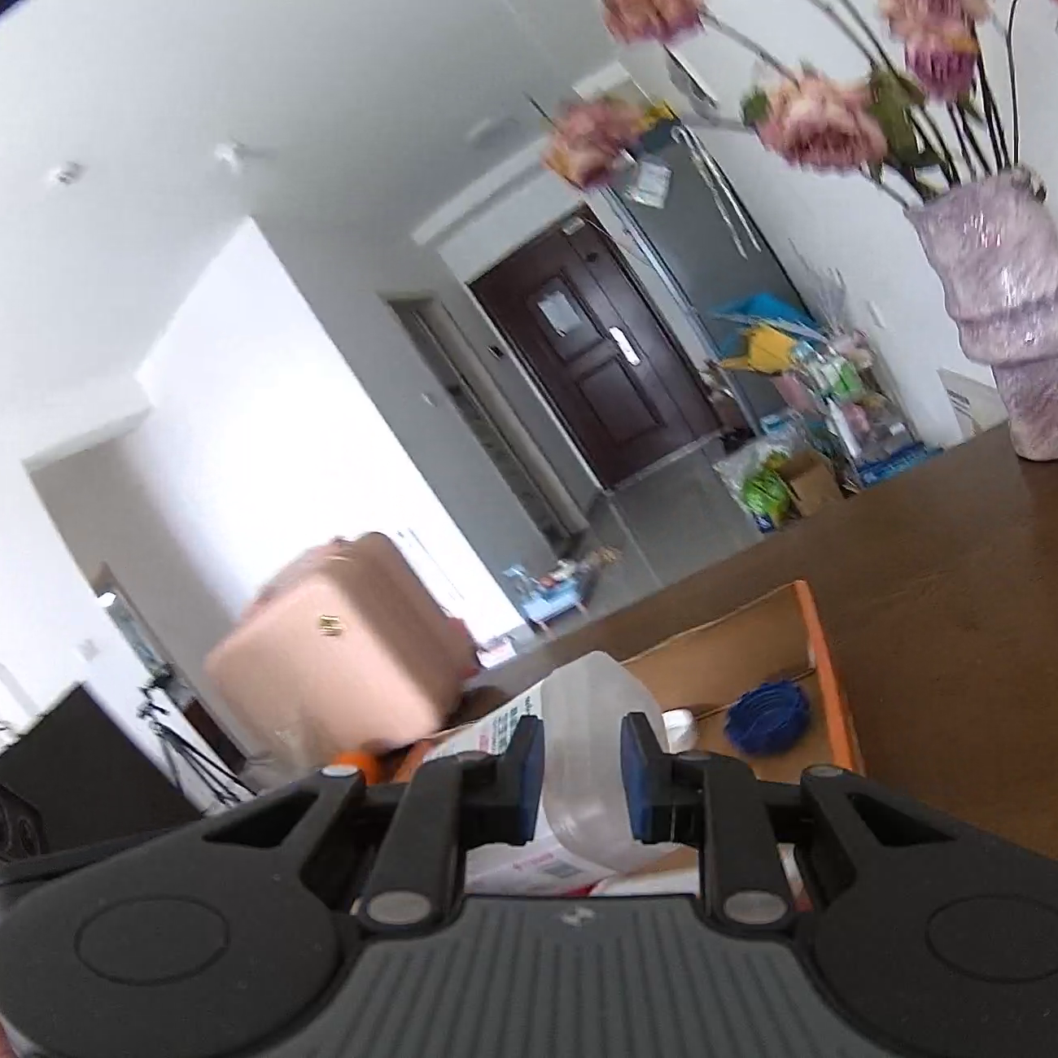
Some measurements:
Question: Judging by the image, how wide do you think the blue cap at (x=771, y=706) is (m)? Leave out the unit.
Answer: 0.053

Question: For the blue cap at (x=771, y=706) and the brown table at (x=1027, y=652), which is farther from the camera?
Answer: blue cap

Question: How far does the open cardboard box at (x=828, y=676) lie from the point of view of this shot (m)? Leave out the unit.
Answer: 0.267

Question: Q: distance between the translucent plastic container at (x=588, y=749) and the blue cap at (x=771, y=706) (m)? Leave out the unit.
Answer: 0.237

